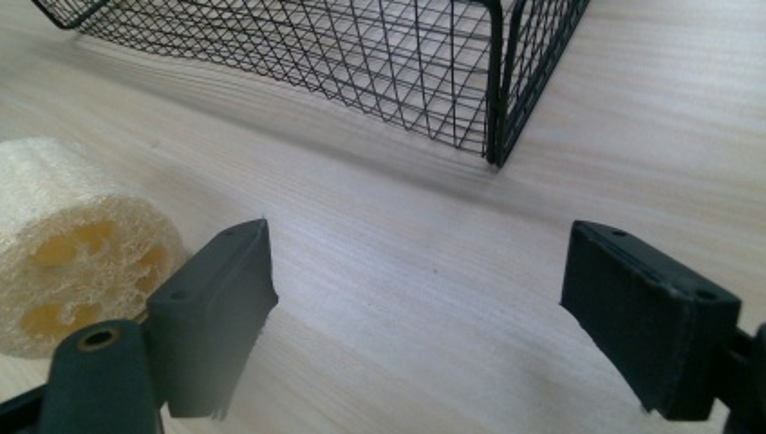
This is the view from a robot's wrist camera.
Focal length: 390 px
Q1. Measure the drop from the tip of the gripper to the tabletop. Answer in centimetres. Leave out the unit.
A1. 4.4

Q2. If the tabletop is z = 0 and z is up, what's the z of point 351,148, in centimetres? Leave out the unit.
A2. 0.0

